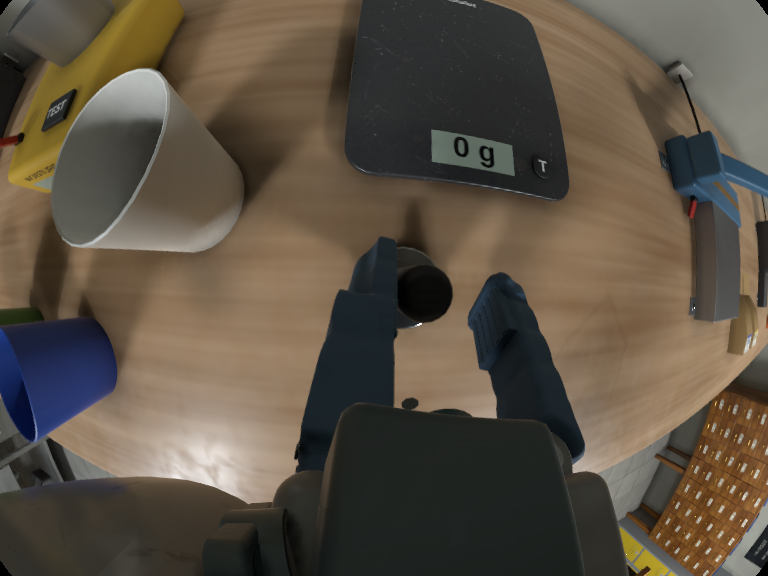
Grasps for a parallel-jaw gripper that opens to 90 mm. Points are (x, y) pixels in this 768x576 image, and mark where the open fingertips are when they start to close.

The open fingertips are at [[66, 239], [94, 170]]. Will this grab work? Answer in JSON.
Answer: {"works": false, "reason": "finger_hits_object"}

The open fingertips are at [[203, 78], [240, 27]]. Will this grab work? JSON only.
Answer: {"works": false, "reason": "misses"}

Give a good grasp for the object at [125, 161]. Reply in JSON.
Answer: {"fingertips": [[132, 270], [210, 99]]}

